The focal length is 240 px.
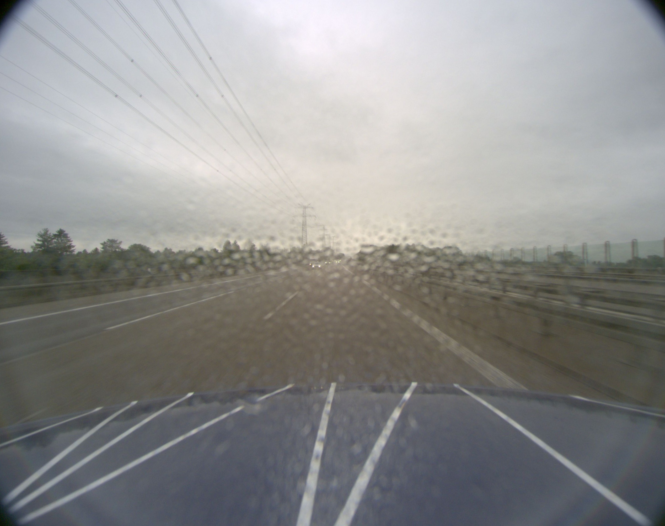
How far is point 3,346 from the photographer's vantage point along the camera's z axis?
17.3 ft

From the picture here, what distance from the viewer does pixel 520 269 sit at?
3110cm

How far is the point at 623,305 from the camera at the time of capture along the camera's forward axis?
193 inches

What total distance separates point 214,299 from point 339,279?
434 inches

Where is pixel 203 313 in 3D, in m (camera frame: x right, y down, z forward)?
(-4.39, 1.70, 8.17)

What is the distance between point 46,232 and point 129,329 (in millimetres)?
116949

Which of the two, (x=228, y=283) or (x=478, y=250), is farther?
(x=478, y=250)

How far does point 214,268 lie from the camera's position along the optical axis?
98.7ft

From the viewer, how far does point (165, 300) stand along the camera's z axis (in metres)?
11.2

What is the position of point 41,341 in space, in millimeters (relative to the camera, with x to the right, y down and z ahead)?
(-6709, 1798, 5547)

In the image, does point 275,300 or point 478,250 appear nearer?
point 275,300

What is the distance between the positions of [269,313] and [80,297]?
490 inches

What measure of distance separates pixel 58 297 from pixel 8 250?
365ft

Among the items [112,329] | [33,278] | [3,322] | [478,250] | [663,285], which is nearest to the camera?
[112,329]

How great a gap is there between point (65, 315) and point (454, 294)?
1311 cm

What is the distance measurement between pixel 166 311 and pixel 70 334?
2.44m

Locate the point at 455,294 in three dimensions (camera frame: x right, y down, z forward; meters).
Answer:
(3.54, 0.91, 6.82)

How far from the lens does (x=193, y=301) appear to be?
1084 centimetres

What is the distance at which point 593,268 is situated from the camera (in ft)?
76.0

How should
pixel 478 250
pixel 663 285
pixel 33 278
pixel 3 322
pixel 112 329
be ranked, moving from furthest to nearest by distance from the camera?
pixel 478 250 → pixel 663 285 → pixel 33 278 → pixel 3 322 → pixel 112 329

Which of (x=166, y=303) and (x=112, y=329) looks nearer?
(x=112, y=329)

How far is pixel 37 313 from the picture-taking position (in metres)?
8.85

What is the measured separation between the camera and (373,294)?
1113cm
